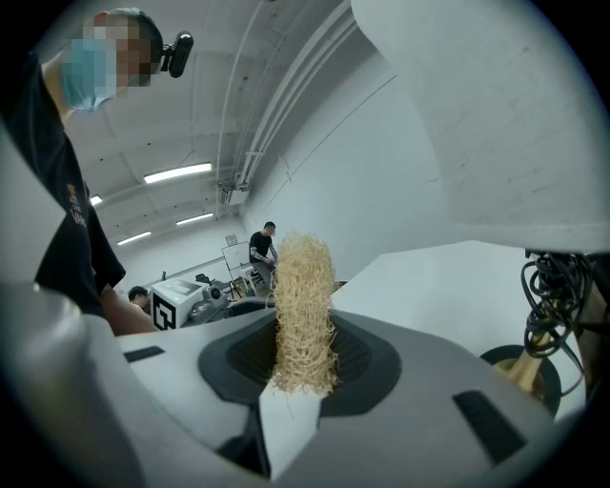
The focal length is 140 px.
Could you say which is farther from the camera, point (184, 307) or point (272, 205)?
point (272, 205)

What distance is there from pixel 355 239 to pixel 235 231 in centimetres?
504.2

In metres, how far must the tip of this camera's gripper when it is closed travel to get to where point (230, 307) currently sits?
0.144

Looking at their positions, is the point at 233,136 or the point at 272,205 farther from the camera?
the point at 272,205

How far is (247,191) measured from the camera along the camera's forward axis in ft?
12.404

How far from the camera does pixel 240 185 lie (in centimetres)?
330.3

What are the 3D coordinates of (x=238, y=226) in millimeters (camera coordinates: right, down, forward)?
(-2747, -594, 5552)

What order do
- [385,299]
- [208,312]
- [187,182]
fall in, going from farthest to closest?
1. [187,182]
2. [385,299]
3. [208,312]

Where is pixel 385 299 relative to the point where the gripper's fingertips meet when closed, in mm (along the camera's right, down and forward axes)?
(227, 110, 245)

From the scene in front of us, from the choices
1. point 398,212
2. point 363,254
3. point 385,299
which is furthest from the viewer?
point 363,254

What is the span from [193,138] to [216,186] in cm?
114.6

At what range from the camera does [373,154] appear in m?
1.290

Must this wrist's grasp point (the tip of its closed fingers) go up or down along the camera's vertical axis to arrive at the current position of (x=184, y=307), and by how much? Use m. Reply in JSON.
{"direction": "down", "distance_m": 0.026}

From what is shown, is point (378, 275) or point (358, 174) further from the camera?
point (358, 174)

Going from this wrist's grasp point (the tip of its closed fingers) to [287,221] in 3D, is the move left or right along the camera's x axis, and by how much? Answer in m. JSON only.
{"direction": "left", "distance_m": 0.391}

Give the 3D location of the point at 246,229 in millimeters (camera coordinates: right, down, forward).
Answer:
(-2503, -490, 5779)

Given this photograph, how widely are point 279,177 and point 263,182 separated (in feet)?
2.660

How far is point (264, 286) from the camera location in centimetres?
403.5

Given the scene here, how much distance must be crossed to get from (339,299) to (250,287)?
4.076 m

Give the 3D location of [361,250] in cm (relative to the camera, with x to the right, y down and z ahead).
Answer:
(74.0, 12.4, 183.0)

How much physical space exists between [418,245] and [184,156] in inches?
165.18

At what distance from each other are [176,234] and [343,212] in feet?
19.124

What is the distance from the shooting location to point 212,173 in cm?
309.6

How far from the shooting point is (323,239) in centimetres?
234.6

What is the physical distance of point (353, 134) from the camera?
4.443 ft

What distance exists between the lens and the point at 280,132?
225.5 centimetres

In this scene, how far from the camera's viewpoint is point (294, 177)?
2401 mm
